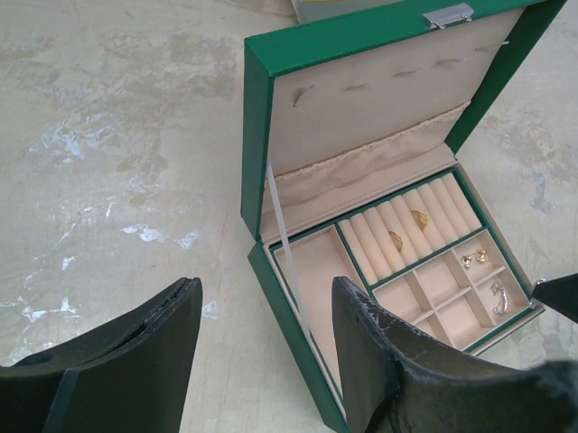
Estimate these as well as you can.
Prompt: What's the distance to point (466, 226) from the camera position in millimetres? Number only.
Response: 378

Prompt: In this photo, does point (21, 198) lie less than 700 millimeters from the point the shot was taken from?
Response: yes

Prompt: Could you check if point (20, 279) is closer to the camera than 200 millimeters?
Response: no

Prompt: Does point (493, 34) appear closer to the camera than point (323, 53) in this picture?
Response: no

Prompt: Can you tell if point (312, 200) is more than 200 millimeters away from the camera?
Response: yes

